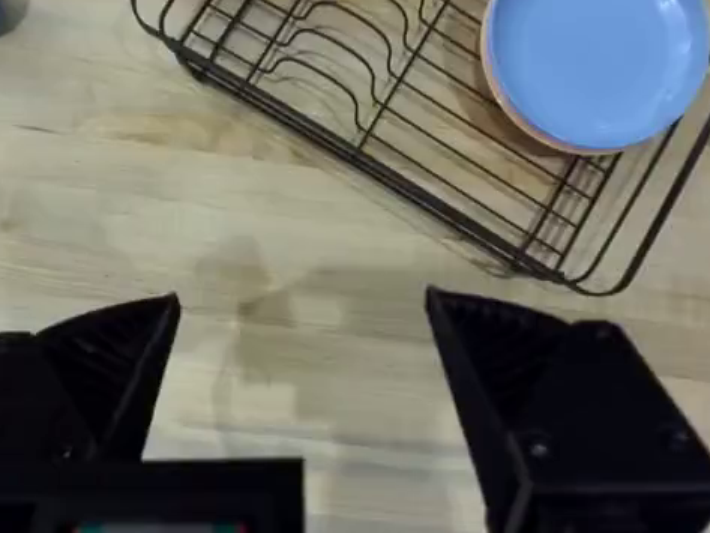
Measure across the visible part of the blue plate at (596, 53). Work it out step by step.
Actual size: about 16.9 cm
Opposite edges: (493, 70), (704, 70)
Size in the image = 704 - 493 = 211 px
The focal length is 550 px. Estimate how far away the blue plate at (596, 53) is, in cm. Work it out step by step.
Distance = focal length * actual size / size in the image = 550 * 16.9 / 211 = 44.1 cm
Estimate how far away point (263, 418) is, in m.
0.453
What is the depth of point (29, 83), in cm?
46.8
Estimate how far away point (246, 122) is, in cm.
47.3
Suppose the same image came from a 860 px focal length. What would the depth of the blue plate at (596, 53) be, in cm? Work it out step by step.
Distance = focal length * actual size / size in the image = 860 * 16.9 / 211 = 68.9 cm
